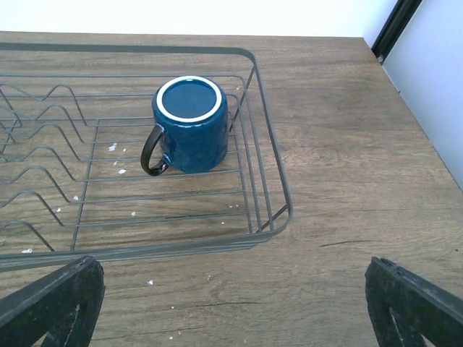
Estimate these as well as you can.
forward end effector travel left to the dark blue cup at column 190, row 110: 0.230 m.
the dish rack at column 79, row 198 side-to-side offset relative to the gripper: Left 0.191 m.
offset from gripper axis to the dark blue cup at column 190, row 110: Left 0.047 m, then up 0.005 m.
fingertips to the dish rack at column 79, row 198 along approach axis: 0.228 m.
